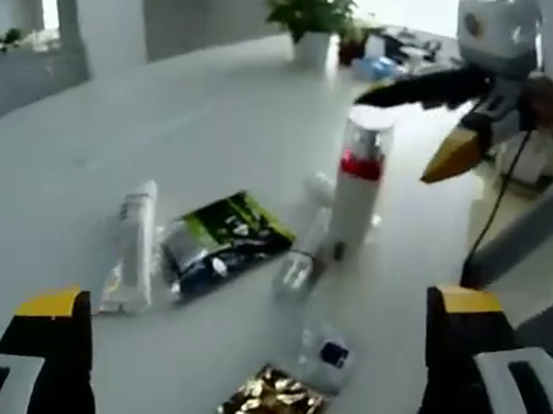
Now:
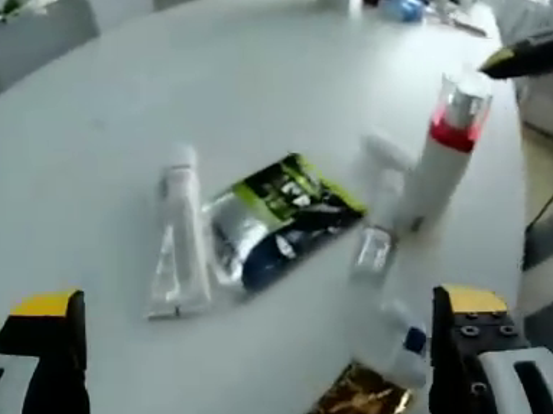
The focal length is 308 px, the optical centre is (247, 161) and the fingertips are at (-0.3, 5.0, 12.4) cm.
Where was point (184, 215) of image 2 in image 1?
[137, 234]
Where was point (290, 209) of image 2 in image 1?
[230, 236]
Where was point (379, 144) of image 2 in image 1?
[318, 186]
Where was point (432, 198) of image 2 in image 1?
[348, 226]
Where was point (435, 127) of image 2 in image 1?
[345, 162]
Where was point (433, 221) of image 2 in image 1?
[355, 251]
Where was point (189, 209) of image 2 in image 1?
[143, 230]
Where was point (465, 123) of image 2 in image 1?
[370, 155]
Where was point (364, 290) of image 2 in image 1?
[287, 306]
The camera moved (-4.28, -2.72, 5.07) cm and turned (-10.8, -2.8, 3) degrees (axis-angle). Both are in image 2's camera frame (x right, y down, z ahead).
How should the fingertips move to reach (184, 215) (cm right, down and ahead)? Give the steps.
In image 1: (137, 234)
Lens distortion: too large to triangulate
Depth by eye ≈ 28.1 cm
Right of the camera ≈ -5.9 cm
Down from the camera ≈ 5.0 cm
From the fingertips = (right, down, depth) − fingertips = (-5.9, 5.0, 28.1) − (-0.3, 5.0, 12.4) = (-5.6, 0.0, 15.7) cm
Would the fingertips close on that exact spot? no
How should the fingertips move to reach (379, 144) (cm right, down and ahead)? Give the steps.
In image 1: (318, 186)
Lens distortion: too large to triangulate
Depth by eye ≈ 32.8 cm
Right of the camera ≈ 15.0 cm
Down from the camera ≈ -1.9 cm
From the fingertips = (right, down, depth) − fingertips = (15.0, -1.9, 32.8) − (-0.3, 5.0, 12.4) = (15.3, -6.9, 20.4) cm
Would the fingertips close on that exact spot? no
